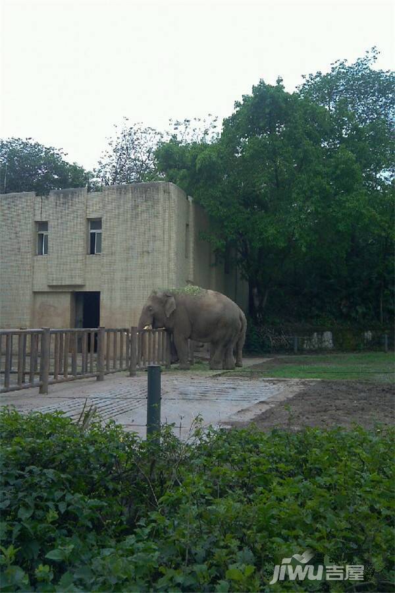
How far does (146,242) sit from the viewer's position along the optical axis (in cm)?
2480

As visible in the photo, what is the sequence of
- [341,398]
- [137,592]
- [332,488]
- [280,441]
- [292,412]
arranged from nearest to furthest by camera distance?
[137,592]
[332,488]
[280,441]
[292,412]
[341,398]

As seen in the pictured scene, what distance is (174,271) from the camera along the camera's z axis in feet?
80.1

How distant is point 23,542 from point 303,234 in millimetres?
23386

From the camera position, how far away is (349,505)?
2.94 meters

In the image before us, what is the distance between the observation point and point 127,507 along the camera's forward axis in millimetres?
3490

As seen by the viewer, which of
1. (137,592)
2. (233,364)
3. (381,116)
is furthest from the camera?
(381,116)

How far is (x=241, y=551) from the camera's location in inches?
99.7

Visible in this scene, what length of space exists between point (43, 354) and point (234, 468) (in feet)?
25.3

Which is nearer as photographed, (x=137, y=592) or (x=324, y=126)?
(x=137, y=592)

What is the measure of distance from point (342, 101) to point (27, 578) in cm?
2941

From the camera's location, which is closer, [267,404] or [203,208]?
[267,404]

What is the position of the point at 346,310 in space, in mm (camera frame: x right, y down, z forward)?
(7741, 735, 32938)

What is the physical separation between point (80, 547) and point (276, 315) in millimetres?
30696

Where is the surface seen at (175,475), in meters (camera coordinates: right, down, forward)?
(-0.12, 0.97, 3.46)

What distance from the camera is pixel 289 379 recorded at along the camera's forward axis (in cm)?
1455

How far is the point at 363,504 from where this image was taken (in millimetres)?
2922

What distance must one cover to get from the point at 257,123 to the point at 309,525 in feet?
82.9

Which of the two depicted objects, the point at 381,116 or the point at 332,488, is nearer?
the point at 332,488

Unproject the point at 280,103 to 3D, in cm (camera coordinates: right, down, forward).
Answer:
(339, -785, 2586)

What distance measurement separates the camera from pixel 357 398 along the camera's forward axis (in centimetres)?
1062

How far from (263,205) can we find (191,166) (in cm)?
360

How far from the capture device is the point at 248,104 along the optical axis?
26531 mm
